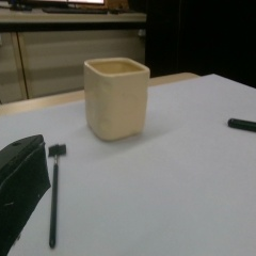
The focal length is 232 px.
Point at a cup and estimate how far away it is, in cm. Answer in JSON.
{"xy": [115, 98], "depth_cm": 32.2}
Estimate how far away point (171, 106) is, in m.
0.499
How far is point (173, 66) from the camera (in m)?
1.644
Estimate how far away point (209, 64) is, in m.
1.383
